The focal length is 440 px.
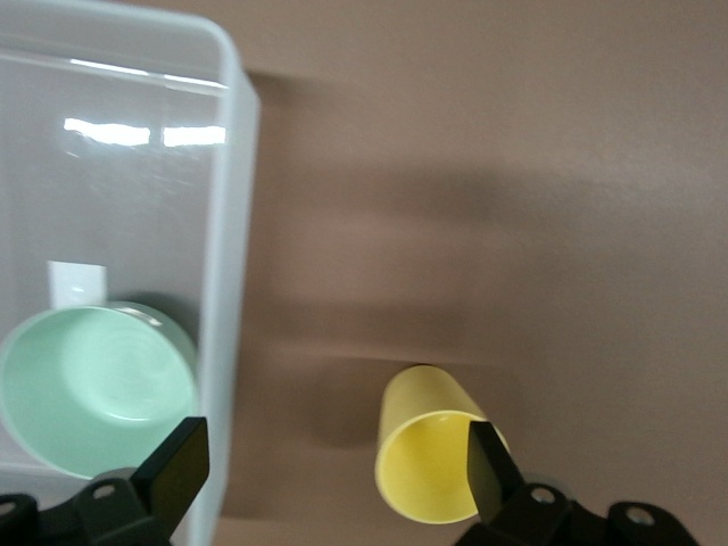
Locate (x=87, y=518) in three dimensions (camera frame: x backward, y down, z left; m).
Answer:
(-0.095, 0.052, 0.061)

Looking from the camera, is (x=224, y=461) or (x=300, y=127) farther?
(x=224, y=461)

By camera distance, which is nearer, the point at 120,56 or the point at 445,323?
the point at 120,56

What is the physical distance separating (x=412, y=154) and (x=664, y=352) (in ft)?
0.792

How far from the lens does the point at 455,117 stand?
0.928 ft

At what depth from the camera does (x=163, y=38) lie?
0.646 feet

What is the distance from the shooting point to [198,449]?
14.2cm

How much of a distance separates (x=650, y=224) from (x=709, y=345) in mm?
109

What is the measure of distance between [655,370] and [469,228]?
0.185 metres

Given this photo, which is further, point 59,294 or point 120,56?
point 59,294

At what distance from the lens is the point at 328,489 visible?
0.346 metres

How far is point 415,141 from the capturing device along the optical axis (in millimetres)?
285

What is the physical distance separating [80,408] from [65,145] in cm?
18.0

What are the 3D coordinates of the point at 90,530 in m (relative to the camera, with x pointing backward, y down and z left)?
(-0.089, 0.052, 0.057)

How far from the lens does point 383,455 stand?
0.854 ft

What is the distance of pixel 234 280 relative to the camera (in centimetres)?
27.3

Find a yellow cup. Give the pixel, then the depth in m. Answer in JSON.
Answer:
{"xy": [431, 455], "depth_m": 0.313}

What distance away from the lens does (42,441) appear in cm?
28.2
